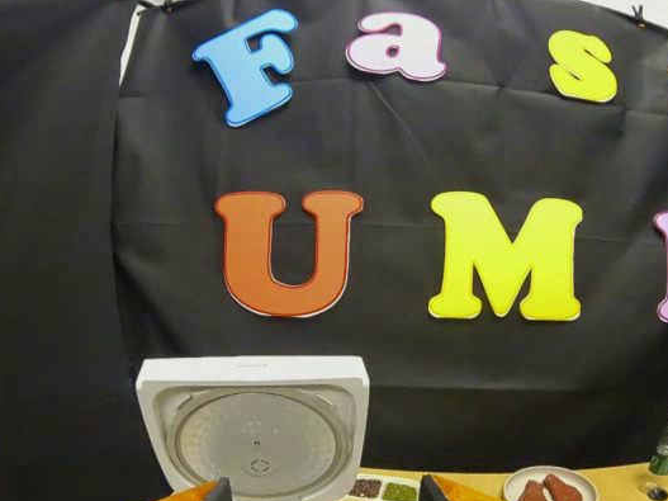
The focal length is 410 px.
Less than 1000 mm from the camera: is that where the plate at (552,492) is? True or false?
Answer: True
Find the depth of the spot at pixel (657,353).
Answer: 672 mm
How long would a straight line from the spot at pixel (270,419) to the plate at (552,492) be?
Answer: 574 mm
